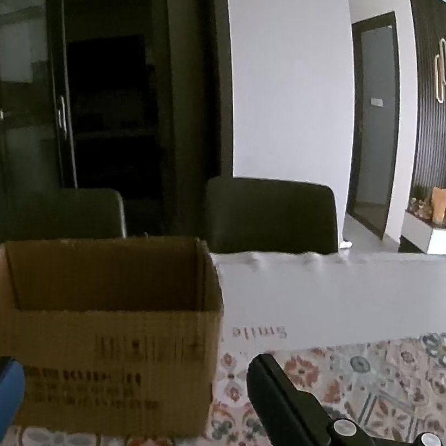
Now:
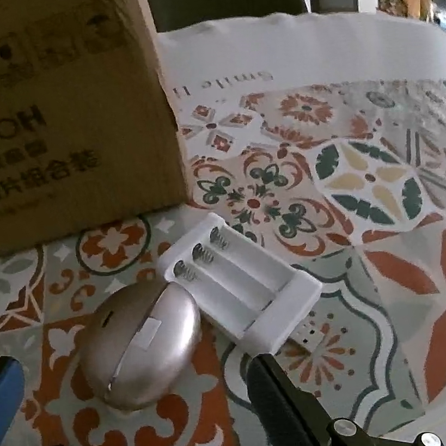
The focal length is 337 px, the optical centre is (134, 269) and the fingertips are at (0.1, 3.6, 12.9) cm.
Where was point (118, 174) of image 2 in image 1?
[167, 416]
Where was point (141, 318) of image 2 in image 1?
out of view
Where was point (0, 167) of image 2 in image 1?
[100, 392]
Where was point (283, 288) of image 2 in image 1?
out of view
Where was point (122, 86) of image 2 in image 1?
[191, 379]
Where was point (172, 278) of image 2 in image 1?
out of view
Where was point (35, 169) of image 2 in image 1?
[121, 401]
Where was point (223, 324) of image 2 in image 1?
out of view
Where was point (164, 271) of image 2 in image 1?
out of view
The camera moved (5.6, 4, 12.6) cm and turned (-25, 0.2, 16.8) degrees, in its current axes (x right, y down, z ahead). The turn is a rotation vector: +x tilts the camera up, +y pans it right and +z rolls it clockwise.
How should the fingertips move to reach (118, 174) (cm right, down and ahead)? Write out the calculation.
In image 1: (167, 416)
Lens distortion: too large to triangulate
Depth ~ 18.0 cm
Right of the camera = (x - centre x) * depth / focal length = (118 - 134) * 18.0 / 337 = -0.9 cm
Down from the camera = (y - centre y) * depth / focal length = (174 - 269) * 18.0 / 337 = -5.1 cm
From the fingertips = (right, down, depth) - fingertips = (-0.9, -5.1, 18.0) - (0.1, 3.6, 12.9) = (-1.0, -8.7, 5.1) cm
Is that point where the fingertips would close? no
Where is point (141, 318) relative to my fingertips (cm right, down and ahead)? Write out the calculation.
In image 1: out of view, so can't triangulate
Depth ~ 14.0 cm
Right of the camera = (x - centre x) * depth / focal length = (141 - 134) * 14.0 / 337 = 0.3 cm
Down from the camera = (y - centre y) * depth / focal length = (318 - 269) * 14.0 / 337 = 2.0 cm
From the fingertips = (right, down, depth) - fingertips = (0.3, 2.0, 14.0) - (0.1, 3.6, 12.9) = (0.2, -1.6, 1.1) cm
Is that point where the fingertips would close? maybe
